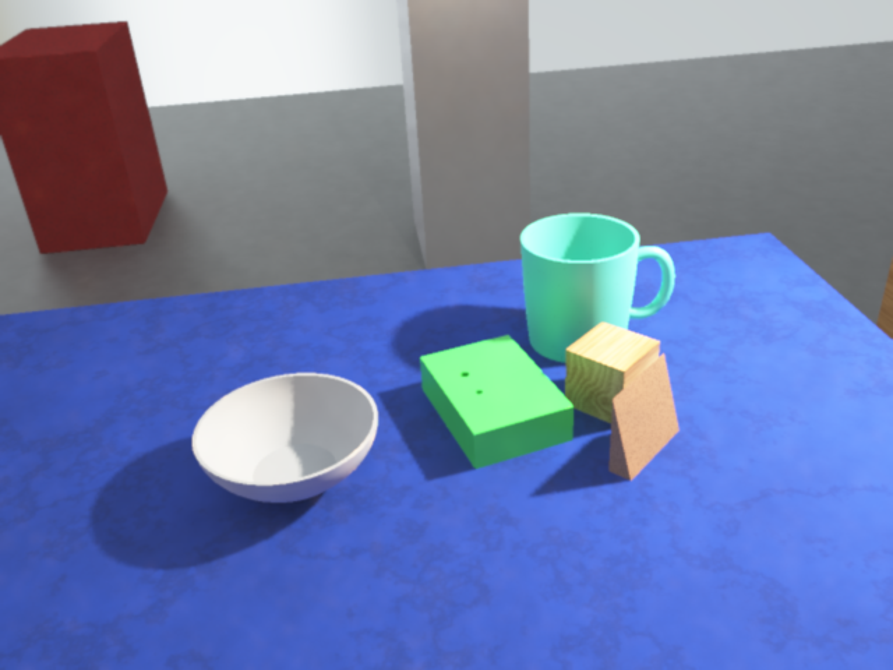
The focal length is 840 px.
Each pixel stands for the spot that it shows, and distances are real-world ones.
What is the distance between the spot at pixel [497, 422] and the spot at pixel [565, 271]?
14.3 cm.
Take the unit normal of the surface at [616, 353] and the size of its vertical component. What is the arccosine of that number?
0°.
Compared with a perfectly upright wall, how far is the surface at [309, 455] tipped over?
90°.
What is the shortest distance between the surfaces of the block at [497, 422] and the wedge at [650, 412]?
3.9 cm.
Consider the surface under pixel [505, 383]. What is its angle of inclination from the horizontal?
0°.
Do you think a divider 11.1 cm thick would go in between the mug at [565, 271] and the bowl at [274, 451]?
Yes.
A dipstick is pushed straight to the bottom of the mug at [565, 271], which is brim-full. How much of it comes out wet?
9.3 cm.
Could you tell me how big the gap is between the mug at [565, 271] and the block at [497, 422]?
3.0 cm.
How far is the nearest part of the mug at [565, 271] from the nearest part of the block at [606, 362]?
1.5 cm.
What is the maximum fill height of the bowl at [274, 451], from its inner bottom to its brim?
4.1 cm.
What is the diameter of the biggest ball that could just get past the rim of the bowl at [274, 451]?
12.2 cm.
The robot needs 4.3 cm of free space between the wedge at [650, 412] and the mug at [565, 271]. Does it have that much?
Yes.
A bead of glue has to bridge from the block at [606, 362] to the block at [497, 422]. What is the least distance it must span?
1.6 cm.
